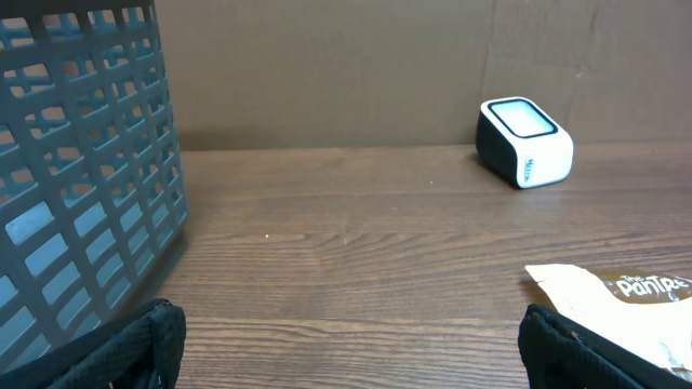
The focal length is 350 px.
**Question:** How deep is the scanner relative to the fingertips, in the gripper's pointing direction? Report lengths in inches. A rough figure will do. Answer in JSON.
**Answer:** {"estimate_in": 14}

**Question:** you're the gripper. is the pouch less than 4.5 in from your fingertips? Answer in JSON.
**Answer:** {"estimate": false}

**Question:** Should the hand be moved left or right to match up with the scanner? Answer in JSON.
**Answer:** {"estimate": "right"}

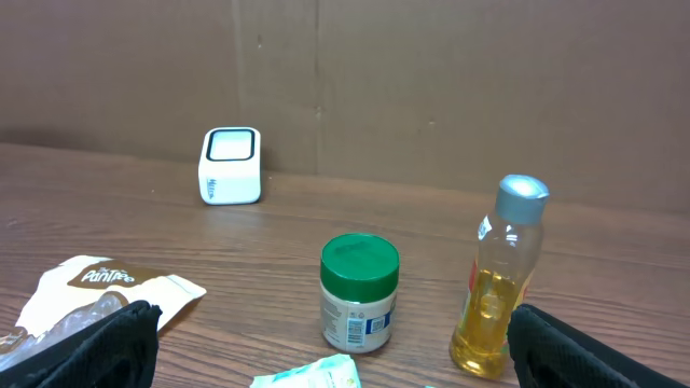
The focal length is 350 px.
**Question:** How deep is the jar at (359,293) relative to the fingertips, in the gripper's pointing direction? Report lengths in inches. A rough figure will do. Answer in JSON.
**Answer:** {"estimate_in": 6}

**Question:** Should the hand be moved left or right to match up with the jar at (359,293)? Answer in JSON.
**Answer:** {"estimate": "right"}

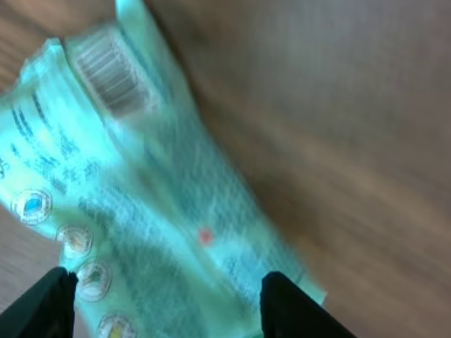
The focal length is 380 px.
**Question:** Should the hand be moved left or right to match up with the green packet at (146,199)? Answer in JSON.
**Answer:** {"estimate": "left"}

